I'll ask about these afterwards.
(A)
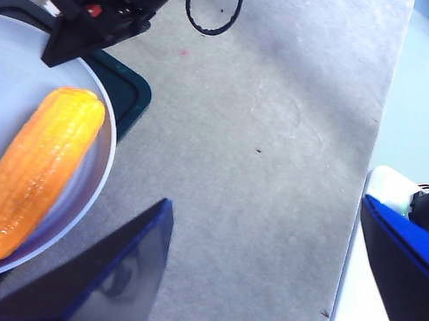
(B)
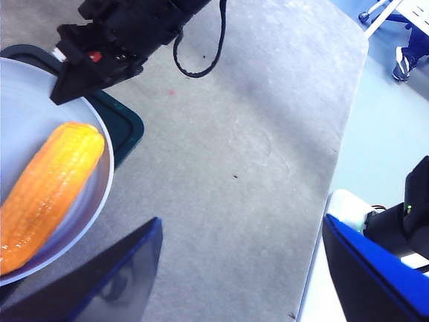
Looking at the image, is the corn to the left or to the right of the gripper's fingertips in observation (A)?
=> Left
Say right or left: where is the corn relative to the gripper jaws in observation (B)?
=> Left
